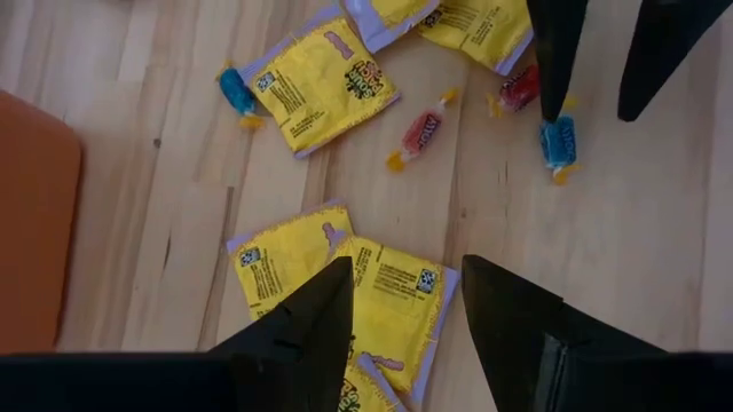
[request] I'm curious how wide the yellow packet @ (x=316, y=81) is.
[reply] 2.9 in.
